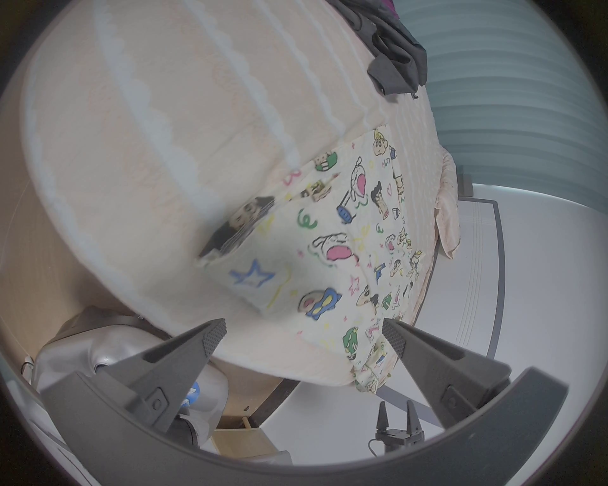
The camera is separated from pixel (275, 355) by fifteen centimetres.
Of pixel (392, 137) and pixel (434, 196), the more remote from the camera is pixel (434, 196).
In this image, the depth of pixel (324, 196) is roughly fifteen centimetres.
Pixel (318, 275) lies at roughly fourteen centimetres from the camera.
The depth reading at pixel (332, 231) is sixteen centimetres.
